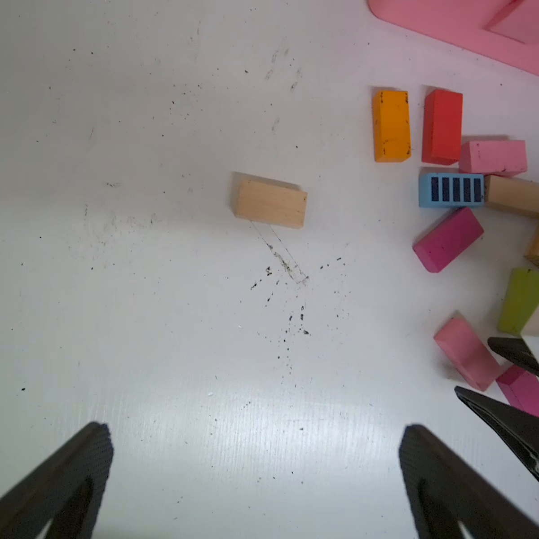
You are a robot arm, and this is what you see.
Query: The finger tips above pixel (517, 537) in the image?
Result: yes
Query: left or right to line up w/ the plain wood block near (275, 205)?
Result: right
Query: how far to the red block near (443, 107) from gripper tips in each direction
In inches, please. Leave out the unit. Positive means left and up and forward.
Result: [-6.7, 3.4, 9.7]
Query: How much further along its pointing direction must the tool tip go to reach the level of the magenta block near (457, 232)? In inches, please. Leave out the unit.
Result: 7.7
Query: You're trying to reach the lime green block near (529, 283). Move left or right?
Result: right
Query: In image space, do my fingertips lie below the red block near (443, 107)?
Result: yes
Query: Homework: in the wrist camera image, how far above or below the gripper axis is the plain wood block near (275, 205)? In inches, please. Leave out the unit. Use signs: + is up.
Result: 0.7
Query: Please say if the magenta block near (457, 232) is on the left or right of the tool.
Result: right
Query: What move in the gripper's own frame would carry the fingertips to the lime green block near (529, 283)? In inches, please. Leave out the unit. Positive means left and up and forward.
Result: [-10.1, -2.1, 7.3]
